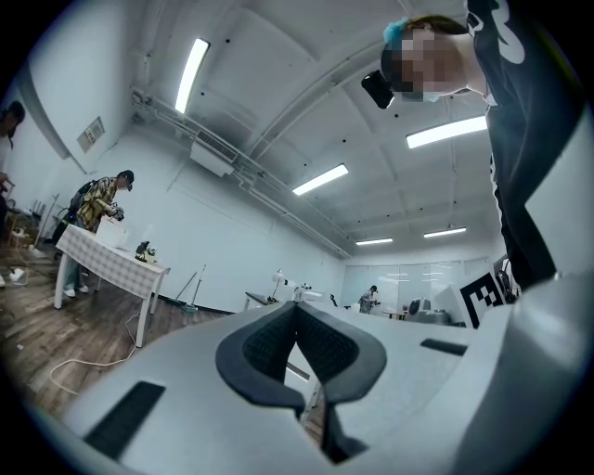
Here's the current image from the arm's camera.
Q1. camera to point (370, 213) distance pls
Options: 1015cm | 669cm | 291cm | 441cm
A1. 441cm

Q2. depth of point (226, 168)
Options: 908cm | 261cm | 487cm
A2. 261cm

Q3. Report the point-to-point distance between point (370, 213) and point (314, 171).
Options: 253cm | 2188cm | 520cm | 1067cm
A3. 253cm

